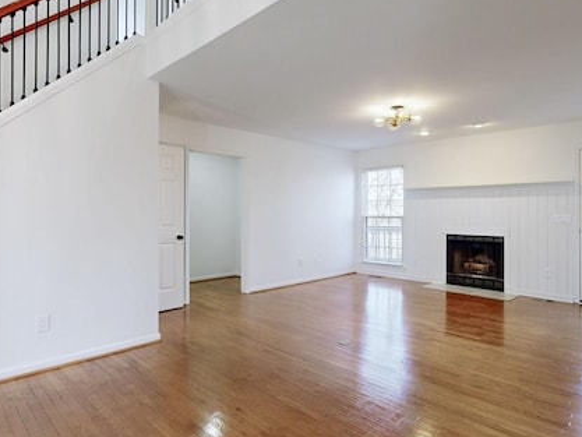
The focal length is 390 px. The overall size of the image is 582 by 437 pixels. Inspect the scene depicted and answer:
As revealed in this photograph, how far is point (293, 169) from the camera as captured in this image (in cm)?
646

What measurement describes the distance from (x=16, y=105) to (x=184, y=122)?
230cm

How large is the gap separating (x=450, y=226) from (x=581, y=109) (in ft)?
7.98

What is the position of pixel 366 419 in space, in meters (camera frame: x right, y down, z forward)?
(0.44, 1.17, 2.29)

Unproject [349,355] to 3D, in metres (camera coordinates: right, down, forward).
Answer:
(0.50, 1.15, 3.31)

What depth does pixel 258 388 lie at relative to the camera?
8.92 feet

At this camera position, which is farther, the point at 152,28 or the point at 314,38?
the point at 152,28

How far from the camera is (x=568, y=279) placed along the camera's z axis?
509cm

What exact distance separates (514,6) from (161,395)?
3250 mm

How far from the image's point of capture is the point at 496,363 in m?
3.07

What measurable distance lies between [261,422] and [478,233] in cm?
483

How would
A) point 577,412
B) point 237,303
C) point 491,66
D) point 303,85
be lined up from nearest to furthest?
point 577,412, point 491,66, point 303,85, point 237,303

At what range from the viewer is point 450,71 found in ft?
10.7

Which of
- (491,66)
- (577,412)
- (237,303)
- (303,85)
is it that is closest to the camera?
(577,412)

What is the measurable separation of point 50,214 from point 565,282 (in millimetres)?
5935

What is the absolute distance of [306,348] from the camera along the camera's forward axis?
3.49m

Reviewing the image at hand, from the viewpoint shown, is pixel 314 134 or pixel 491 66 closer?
pixel 491 66

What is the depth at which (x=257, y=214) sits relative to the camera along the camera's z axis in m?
5.92

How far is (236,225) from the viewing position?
768 cm

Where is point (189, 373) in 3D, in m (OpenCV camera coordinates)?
(-0.76, 1.16, 3.00)

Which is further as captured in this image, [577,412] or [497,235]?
[497,235]

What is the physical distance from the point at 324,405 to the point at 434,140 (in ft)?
16.5

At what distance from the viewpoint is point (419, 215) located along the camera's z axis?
661 cm
